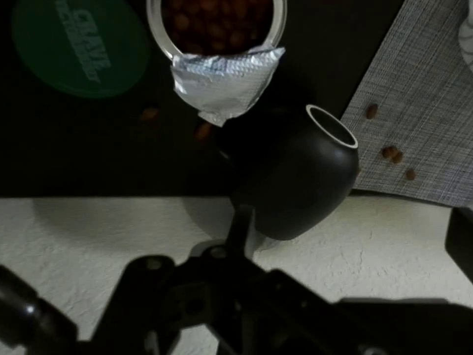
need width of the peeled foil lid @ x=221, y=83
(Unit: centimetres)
Around 4.4 cm across.
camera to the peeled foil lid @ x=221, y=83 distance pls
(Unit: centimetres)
Looks like 23.3 cm.
